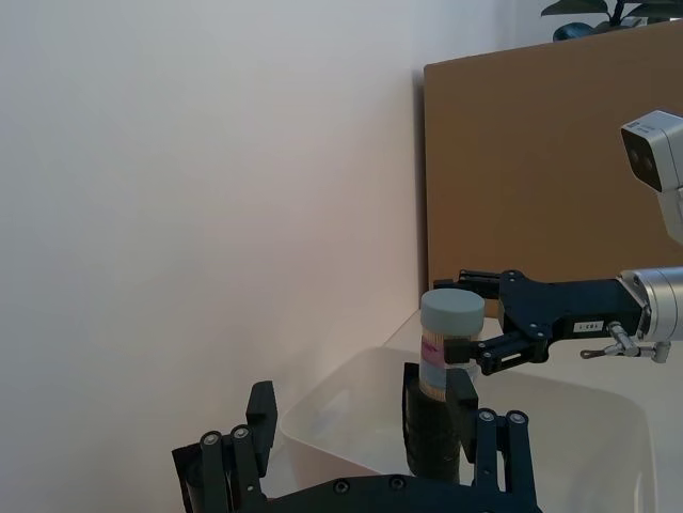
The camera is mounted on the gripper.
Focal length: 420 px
Depth of point 19,385 from the viewer? Report lengths in centimetres. 27.6 cm
In this picture, how far from the camera is point 336,213? Report lengths in centimetres. 61.9 cm
Can you estimate how far point 506,19 is from point 151,455? Report lengths in centimetres. 174.0 cm
From the camera, how far is point 506,19? Report lengths in centimetres. 153.7 cm
